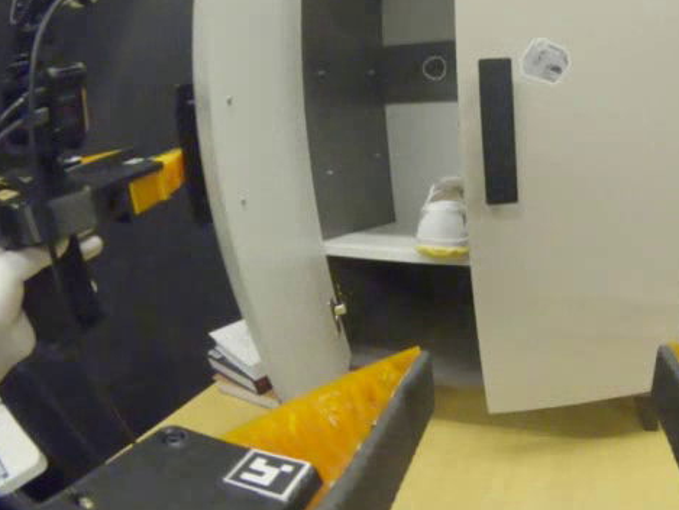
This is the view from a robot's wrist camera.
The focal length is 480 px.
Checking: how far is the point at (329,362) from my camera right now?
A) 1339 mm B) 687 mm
B
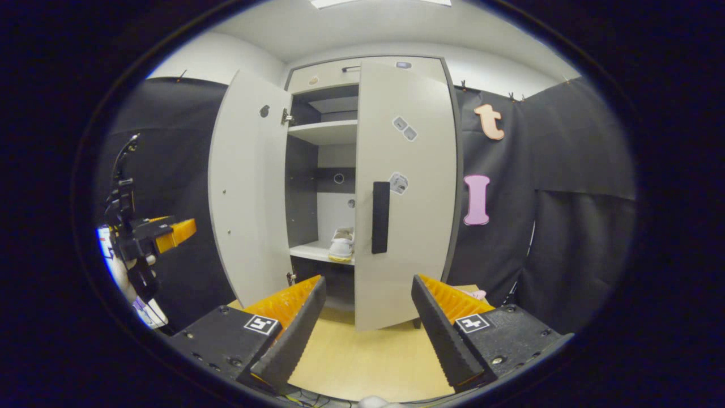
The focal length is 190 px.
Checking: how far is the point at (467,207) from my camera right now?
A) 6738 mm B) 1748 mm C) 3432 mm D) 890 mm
D
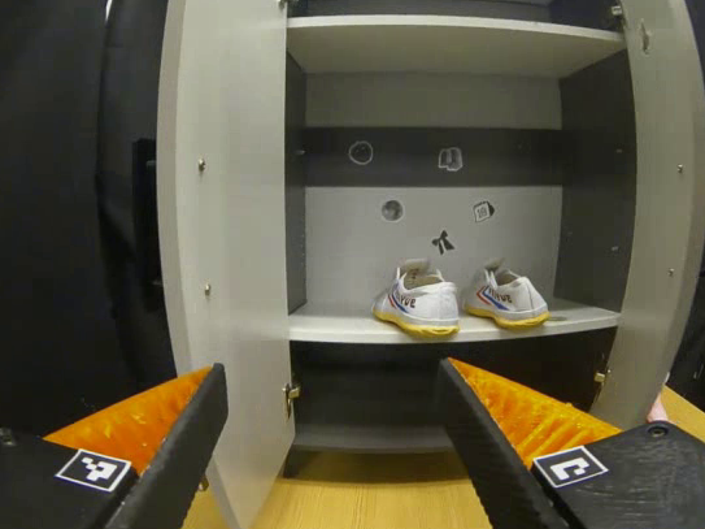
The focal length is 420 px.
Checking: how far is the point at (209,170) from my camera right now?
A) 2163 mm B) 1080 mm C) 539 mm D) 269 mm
D
